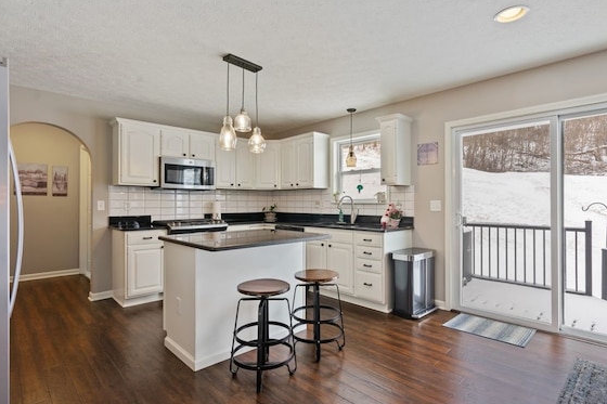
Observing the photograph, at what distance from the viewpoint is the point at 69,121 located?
4148mm

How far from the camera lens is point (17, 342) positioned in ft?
9.63

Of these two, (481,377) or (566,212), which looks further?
(566,212)

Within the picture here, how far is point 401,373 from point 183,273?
1.75 metres

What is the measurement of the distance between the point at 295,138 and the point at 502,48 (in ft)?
10.1

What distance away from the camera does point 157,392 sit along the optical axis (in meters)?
2.15

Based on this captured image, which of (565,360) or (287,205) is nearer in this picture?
(565,360)

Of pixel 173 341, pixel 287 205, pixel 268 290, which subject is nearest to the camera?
pixel 268 290

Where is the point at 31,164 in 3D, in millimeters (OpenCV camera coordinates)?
(-4181, -581, 5381)

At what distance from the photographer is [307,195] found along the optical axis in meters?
5.50

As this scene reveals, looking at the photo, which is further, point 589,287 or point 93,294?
point 93,294

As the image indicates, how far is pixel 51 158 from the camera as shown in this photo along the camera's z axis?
5562mm

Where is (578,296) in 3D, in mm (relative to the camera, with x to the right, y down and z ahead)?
(2744, 941, 3287)

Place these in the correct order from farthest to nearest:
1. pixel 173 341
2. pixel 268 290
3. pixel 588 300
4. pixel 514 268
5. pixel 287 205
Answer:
pixel 287 205 > pixel 514 268 > pixel 588 300 > pixel 173 341 > pixel 268 290

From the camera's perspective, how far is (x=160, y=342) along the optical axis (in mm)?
2923

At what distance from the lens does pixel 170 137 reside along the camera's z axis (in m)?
4.61

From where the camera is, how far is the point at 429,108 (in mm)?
3931

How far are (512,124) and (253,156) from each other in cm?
368

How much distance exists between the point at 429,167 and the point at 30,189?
5869mm

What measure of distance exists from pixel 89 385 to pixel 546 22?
399 centimetres

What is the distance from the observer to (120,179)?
422cm

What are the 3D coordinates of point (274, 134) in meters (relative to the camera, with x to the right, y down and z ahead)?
(-0.51, -1.21, 6.20)

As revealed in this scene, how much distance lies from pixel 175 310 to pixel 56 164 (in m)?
4.36
